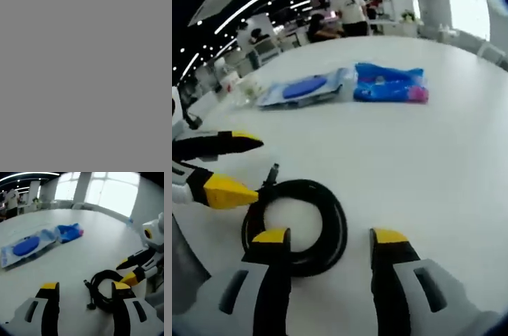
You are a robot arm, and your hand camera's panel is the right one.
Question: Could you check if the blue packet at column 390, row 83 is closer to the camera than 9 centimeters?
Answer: no

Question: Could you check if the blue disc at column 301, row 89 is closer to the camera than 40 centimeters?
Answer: yes

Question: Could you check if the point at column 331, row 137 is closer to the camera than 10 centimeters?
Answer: no

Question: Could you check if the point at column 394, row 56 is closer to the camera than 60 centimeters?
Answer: yes

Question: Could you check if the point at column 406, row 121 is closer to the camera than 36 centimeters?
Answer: yes

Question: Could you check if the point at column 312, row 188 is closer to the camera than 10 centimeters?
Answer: no

